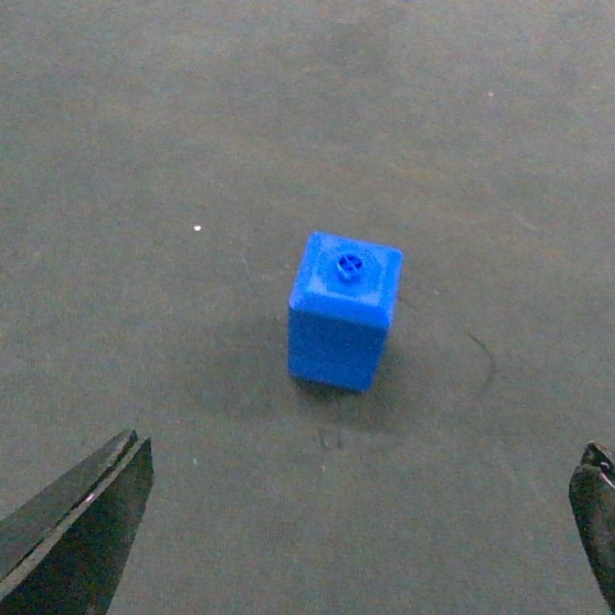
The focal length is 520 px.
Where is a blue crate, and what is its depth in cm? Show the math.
Position in the image: (342, 297)
Opposite edges: (290, 301), (392, 322)
Apparent size = √((392 − 290)² + (322 − 301)²) = 104 px
Real size ≈ 4.5 cm
Depth = focal length × real size ÷ apparent size = 520 × 4.5 ÷ 104 = 22.5 cm
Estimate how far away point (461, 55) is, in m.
0.48
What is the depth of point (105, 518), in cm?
8.3
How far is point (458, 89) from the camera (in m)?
0.45
